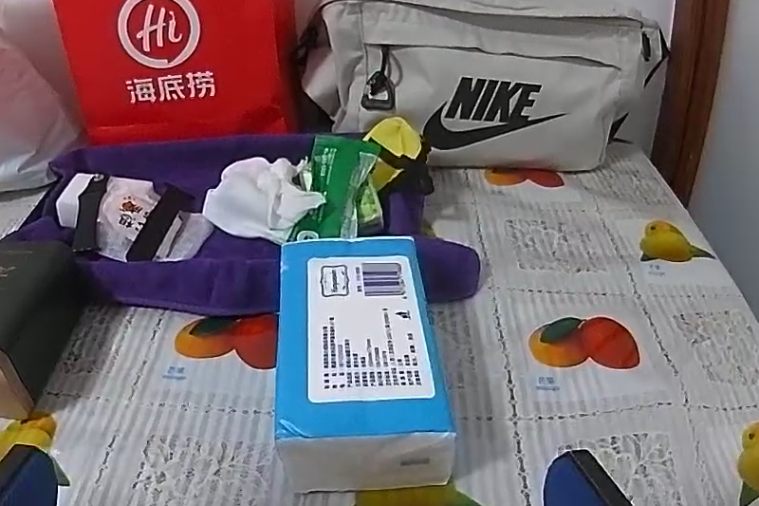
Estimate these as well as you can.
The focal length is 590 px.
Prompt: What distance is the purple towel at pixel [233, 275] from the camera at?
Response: about 41.0cm

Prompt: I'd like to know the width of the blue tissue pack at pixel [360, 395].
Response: about 8.7cm

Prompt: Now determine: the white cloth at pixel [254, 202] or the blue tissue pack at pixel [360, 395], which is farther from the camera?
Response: the white cloth

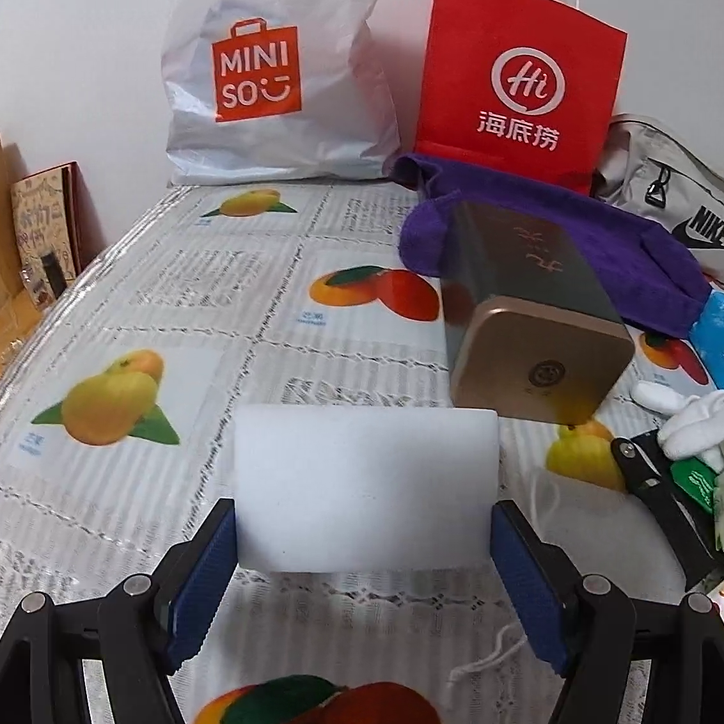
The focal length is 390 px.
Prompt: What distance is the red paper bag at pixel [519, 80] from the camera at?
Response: about 29.4cm

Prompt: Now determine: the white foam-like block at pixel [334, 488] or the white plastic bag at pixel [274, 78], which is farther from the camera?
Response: the white plastic bag

